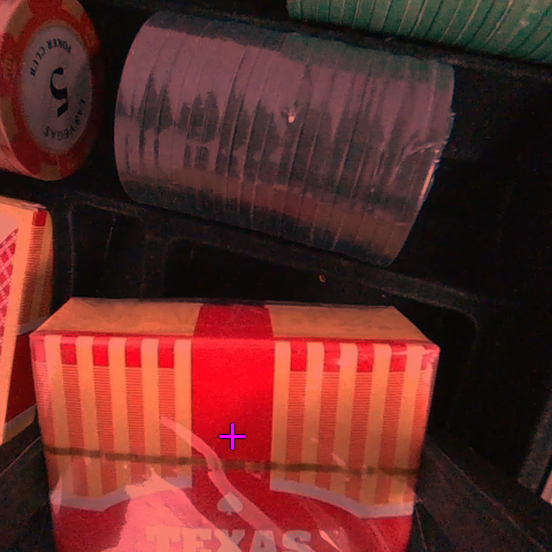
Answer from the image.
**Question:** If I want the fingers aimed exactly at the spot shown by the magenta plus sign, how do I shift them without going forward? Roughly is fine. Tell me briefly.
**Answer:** Roughly 0 millimetres to the right and 18 millimetres up.

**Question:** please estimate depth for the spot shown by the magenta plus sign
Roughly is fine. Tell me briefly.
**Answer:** Close to 72 millimetres.

